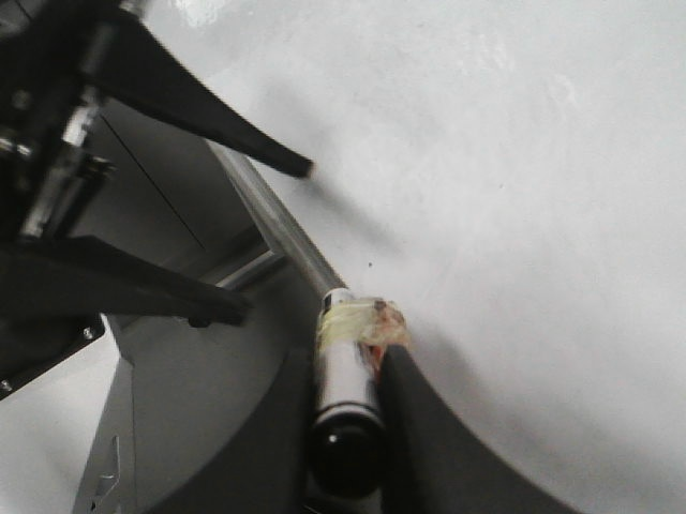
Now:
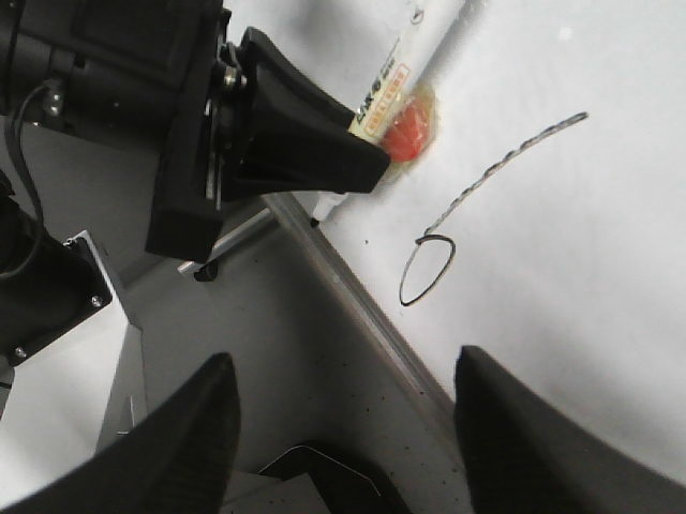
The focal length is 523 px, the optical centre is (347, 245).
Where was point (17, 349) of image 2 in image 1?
[3, 382]
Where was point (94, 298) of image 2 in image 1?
[87, 330]
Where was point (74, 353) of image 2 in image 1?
[61, 388]
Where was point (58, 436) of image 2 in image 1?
[39, 477]
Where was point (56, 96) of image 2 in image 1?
moved
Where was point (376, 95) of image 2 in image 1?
moved
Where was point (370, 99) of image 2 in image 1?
moved
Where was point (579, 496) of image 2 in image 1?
on the gripper
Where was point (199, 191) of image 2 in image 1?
moved
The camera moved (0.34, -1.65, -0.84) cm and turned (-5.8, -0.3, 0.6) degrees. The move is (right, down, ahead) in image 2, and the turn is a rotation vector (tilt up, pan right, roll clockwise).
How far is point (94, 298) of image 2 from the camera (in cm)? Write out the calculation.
Match in image 1: (87, 330)
Lens distortion: small
Corrected for the turn = (87, 330) rotated by (5.8, 0.3, -0.6) degrees = (94, 279)
Parallax in y = 279 − 298 = -19 px
Pixels from centre = 279 − 245 = 34 px
Depth = (focal length × move down − pixels from centre × move ahead) / parallax = (523 × (-1.65) − 34 × (-0.84)) / (-19) = (-862.95 − (-28.56)) / (-19) = -834.39 / (-19) = 43.9 cm
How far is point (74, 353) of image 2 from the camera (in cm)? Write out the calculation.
Match in image 1: (61, 388)
Lens distortion: small
Corrected for the turn = (61, 388) rotated by (5.8, 0.3, -0.6) degrees = (72, 335)
Parallax in y = 335 − 353 = -18 px
Pixels from centre = 335 − 245 = 90 px
Depth = (focal length × move down − pixels from centre × move ahead) / parallax = (523 × (-1.65) − 90 × (-0.84)) / (-18) = (-862.95 − (-75.6)) / (-18) = -787.35 / (-18) = 43.7 cm
